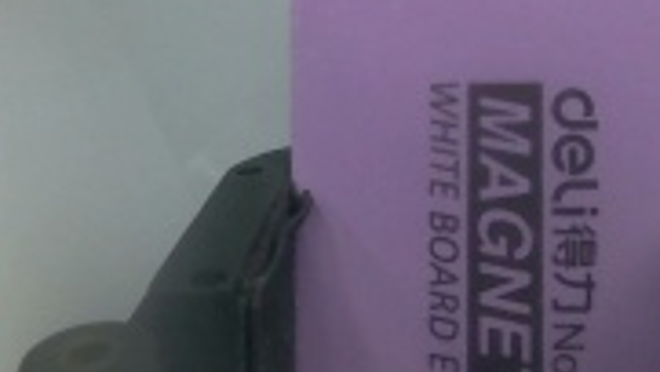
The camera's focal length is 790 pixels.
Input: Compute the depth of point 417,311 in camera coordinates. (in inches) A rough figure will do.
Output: about 4 inches
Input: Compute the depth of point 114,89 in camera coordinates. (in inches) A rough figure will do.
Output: about 8 inches
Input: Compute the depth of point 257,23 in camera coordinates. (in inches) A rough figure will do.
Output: about 7 inches
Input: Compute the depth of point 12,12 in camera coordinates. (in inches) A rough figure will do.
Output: about 9 inches
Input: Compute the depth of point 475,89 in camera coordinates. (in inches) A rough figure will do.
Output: about 3 inches
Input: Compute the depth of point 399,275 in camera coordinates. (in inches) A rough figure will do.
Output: about 4 inches
